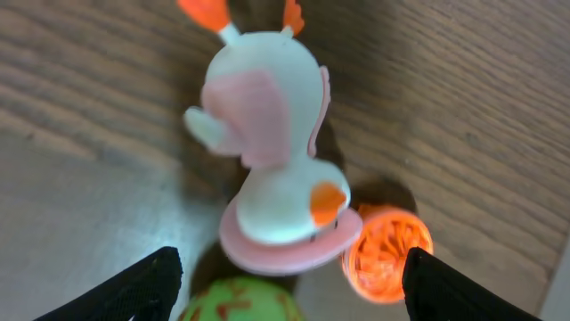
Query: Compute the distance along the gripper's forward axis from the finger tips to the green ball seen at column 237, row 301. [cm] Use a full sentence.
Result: Only counting the approach direction, the green ball seen at column 237, row 301 is forward of the fingertip plane by 2.0 cm.
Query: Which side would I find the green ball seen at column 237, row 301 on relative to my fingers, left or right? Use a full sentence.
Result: Measured against the claw, the green ball seen at column 237, row 301 lies left.
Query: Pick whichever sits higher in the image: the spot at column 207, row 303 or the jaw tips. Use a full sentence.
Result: In the image, the jaw tips appear higher than the spot at column 207, row 303.
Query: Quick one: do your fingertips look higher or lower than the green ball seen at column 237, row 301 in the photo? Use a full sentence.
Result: The fingertips are higher in the photo.
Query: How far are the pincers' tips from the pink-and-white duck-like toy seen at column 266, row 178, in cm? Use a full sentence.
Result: The gap from the gripper tips to the pink-and-white duck-like toy seen at column 266, row 178 is around 3.7 cm.
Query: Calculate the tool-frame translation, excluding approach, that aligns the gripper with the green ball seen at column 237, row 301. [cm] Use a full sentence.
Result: To center the green ball seen at column 237, row 301 on the tool axis, the gripper moves 2.2 cm to the left and 4.4 cm down.
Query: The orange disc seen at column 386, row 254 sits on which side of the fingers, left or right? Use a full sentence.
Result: For alignment with the orange disc seen at column 386, row 254, the direction of travel is right.
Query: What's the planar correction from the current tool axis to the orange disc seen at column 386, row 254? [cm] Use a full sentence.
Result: The sideways and vertical offset from the gripper's axis to the orange disc seen at column 386, row 254 is 5.3 cm to the right and 3.9 cm down.
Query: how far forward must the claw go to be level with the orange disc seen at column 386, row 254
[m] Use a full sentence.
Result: The remaining forward travel before the fingers are even with the orange disc seen at column 386, row 254 is 0.044 m.
